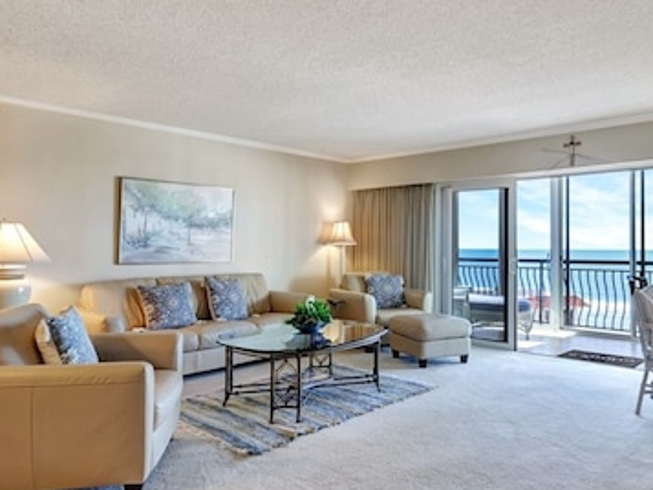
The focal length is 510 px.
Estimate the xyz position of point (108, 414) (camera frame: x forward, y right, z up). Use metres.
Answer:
(2.44, -0.99, -0.79)

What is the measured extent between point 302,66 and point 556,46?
1685mm

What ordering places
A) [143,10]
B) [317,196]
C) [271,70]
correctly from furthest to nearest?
1. [317,196]
2. [271,70]
3. [143,10]

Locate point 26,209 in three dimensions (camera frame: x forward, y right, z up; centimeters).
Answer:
(477, -258, 29)

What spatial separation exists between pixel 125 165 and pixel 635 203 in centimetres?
637

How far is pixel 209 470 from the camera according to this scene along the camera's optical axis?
2.77 m

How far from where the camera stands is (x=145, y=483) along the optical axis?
2.62m

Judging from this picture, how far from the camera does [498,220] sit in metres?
6.04

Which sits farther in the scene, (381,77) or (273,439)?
(381,77)

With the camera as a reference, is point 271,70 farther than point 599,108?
No

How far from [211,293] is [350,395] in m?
2.03

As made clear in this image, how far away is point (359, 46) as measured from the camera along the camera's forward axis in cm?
330

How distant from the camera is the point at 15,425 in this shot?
240 centimetres

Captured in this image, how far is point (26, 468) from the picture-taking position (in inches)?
94.9

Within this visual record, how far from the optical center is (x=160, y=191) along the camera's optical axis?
18.1ft

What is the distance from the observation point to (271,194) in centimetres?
650

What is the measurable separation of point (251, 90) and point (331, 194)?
122 inches

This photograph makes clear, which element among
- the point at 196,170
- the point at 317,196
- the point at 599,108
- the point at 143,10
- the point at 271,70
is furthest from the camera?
the point at 317,196

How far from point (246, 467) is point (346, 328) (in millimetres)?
1896

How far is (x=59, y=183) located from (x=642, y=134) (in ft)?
18.0

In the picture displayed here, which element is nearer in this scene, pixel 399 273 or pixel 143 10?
pixel 143 10

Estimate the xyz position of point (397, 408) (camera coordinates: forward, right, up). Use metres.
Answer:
(3.74, 0.55, -1.23)

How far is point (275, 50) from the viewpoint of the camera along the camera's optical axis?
3397 millimetres
